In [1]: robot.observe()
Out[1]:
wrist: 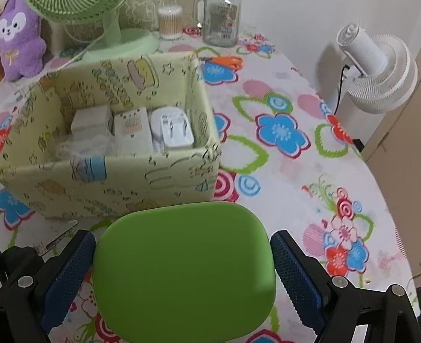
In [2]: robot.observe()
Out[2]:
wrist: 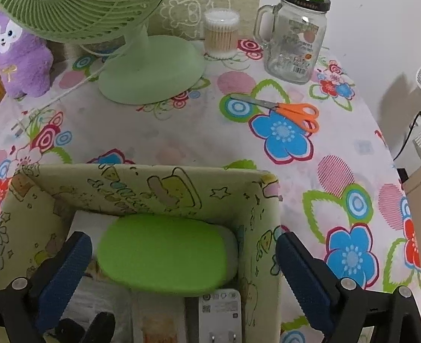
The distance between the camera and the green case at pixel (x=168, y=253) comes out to 16 cm.
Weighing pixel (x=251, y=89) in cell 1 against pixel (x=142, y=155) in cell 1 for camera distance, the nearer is pixel (x=142, y=155) in cell 1.
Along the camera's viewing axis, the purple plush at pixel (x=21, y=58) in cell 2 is 26 cm out.
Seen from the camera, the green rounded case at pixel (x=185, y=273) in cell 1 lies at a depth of 10 cm.
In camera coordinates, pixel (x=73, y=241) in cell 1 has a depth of 9 cm.
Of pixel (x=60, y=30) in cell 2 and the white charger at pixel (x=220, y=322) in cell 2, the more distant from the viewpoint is pixel (x=60, y=30) in cell 2.
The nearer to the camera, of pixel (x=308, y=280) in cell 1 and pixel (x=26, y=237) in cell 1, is pixel (x=308, y=280) in cell 1.
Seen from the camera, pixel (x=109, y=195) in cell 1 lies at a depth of 18 cm.
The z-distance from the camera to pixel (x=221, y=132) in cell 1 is 30 cm.
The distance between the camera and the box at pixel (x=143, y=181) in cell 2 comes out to 14 cm.
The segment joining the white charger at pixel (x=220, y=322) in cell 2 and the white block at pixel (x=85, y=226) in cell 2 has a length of 13 cm.
